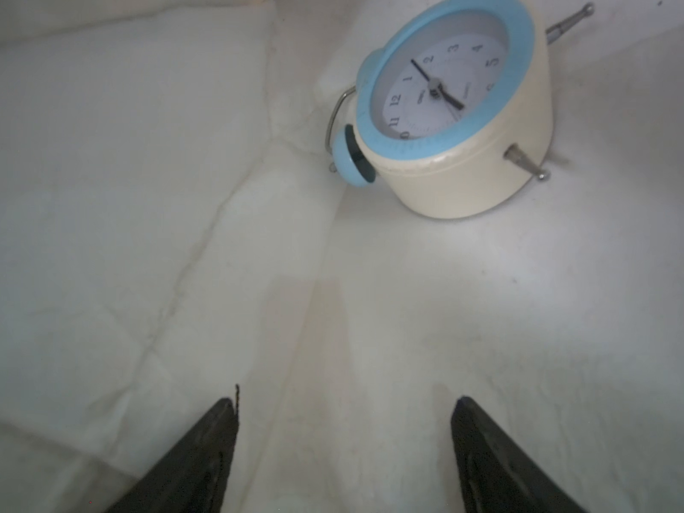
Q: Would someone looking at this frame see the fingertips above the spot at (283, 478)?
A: yes
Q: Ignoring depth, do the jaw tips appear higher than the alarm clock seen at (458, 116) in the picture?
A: no
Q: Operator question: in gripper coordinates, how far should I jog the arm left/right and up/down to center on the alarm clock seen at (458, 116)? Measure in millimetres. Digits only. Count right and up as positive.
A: 47, 82
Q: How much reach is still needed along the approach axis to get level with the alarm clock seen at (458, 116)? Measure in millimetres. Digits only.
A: 70
